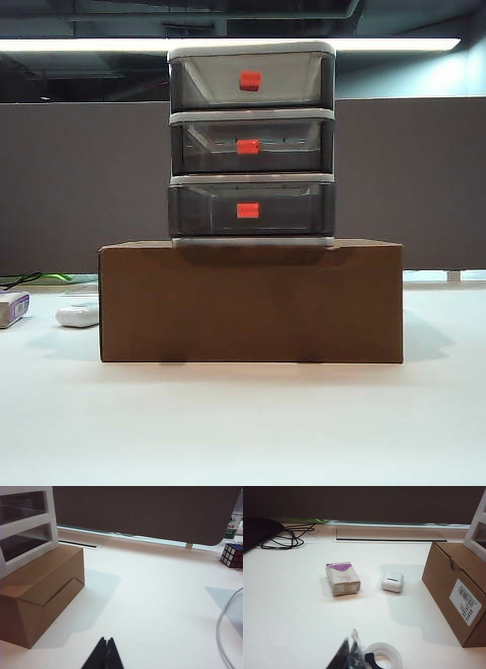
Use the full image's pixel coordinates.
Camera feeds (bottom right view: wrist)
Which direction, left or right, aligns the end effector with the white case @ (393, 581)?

right

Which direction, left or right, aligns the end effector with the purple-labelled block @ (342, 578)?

left

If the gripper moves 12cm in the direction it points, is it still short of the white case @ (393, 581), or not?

yes

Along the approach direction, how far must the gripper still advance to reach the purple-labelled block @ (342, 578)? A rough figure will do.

21cm

